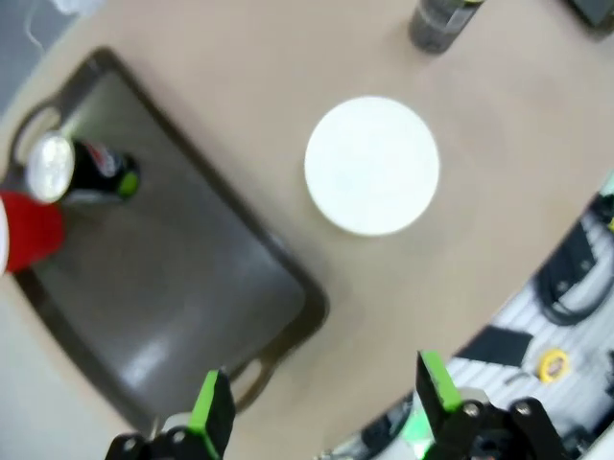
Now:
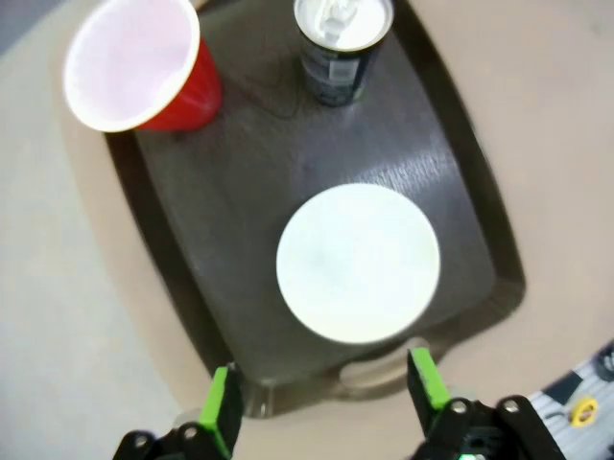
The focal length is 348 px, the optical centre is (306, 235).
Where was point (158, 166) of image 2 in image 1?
[47, 281]
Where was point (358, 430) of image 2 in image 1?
[252, 442]
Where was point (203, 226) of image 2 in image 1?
[83, 314]
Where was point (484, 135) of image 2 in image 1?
[248, 169]
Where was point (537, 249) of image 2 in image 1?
[346, 249]
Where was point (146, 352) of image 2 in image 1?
[90, 410]
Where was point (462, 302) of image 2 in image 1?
[283, 319]
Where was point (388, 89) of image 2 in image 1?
[157, 169]
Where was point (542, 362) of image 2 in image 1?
[409, 350]
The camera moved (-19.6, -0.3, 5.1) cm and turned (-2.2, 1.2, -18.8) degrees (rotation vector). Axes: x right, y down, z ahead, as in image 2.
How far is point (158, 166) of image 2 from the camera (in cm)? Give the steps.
Match in image 1: (47, 281)
Lens distortion: too large to triangulate
Depth ≈ 28.6 cm
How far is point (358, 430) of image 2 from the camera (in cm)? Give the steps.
Match in image 1: (252, 442)
Lens distortion: too large to triangulate
Depth ≈ 31.1 cm
